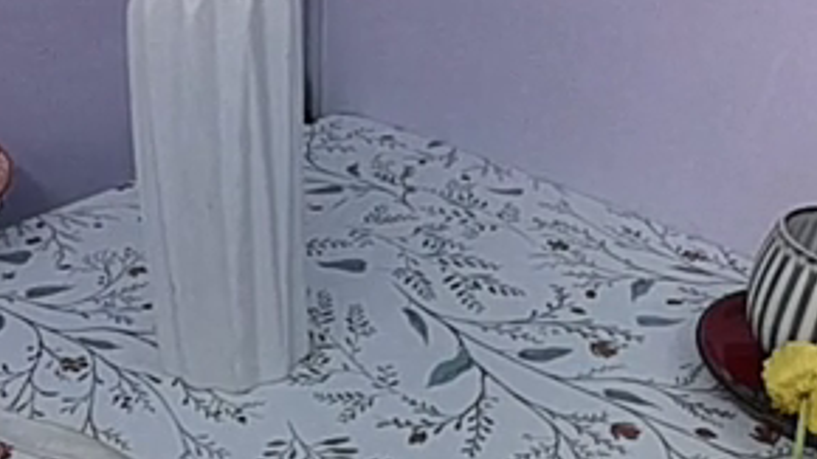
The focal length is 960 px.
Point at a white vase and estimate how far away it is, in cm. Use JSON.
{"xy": [218, 7], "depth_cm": 37.2}
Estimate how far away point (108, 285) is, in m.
0.56
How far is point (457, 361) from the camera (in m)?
0.51
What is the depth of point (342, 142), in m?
0.78
